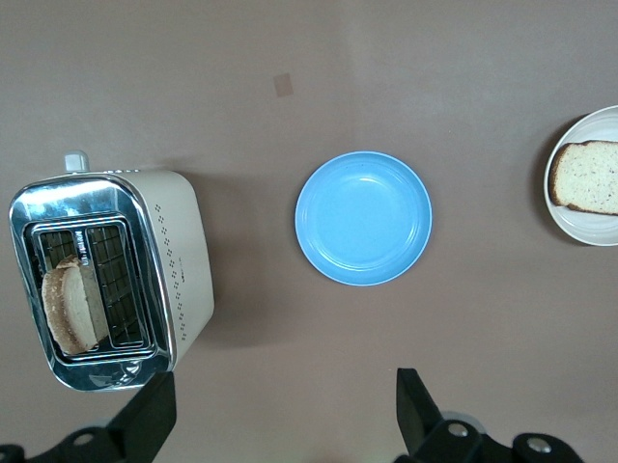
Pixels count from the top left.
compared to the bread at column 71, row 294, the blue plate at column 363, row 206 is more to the right in this shot.
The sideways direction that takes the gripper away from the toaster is right.
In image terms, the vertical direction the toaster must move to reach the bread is down.
